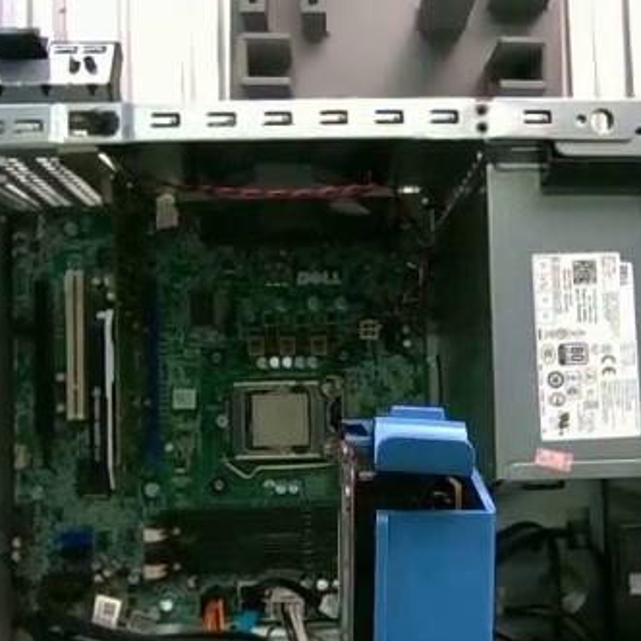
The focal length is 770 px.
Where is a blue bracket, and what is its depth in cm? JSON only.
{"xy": [431, 553], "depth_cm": 12.3}
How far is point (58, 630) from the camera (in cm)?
38.5
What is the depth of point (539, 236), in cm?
31.8
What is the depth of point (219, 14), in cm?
47.6
